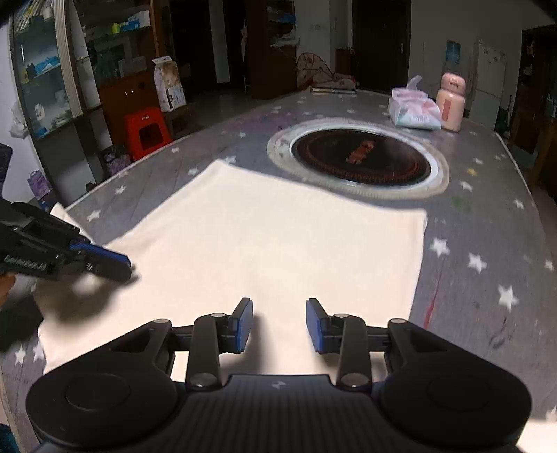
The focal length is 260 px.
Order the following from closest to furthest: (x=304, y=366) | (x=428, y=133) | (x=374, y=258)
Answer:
1. (x=304, y=366)
2. (x=374, y=258)
3. (x=428, y=133)

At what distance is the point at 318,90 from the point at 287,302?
0.845m

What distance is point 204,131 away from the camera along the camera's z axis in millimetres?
512

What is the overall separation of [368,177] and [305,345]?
0.855 feet

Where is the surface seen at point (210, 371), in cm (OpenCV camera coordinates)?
(-1.7, 3.3, 5.8)

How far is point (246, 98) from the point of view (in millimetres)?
3489

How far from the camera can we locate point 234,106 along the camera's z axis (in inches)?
124.55

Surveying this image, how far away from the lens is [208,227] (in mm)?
256

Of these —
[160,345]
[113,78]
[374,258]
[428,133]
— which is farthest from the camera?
[113,78]

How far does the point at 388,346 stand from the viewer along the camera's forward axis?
8.3cm

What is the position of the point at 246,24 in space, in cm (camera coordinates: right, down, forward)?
(-45.6, -310.5, 272.0)

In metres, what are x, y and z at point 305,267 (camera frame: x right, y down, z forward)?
(0.022, 0.022, 0.213)

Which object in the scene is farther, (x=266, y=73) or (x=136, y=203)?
(x=266, y=73)

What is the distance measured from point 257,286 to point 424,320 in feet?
0.448

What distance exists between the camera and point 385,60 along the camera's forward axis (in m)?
3.387

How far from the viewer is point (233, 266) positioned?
0.712 feet

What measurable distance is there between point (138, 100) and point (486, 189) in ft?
7.608

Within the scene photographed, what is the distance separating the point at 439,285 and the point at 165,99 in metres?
2.236

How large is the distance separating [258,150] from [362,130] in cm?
23.2

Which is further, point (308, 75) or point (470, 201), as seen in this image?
point (308, 75)

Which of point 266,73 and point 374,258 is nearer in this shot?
point 374,258

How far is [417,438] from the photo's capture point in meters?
0.034

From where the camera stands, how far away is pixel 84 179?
4.961 feet
